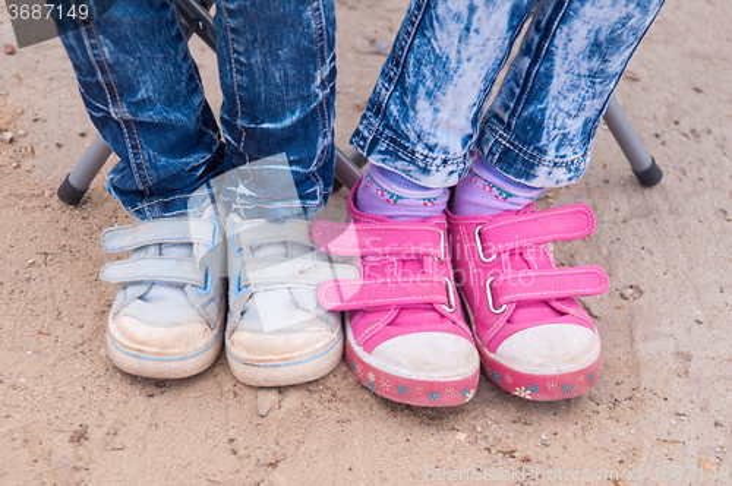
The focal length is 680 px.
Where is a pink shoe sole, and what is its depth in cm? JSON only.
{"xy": [412, 385], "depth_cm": 38.8}
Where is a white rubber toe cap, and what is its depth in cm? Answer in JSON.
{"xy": [426, 356], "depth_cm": 39.0}
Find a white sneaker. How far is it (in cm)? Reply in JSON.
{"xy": [167, 296], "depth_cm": 40.8}
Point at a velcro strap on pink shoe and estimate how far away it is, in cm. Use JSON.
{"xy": [379, 239], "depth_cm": 42.8}
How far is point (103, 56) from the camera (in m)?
0.349
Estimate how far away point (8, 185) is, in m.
0.526
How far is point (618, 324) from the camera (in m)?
0.473
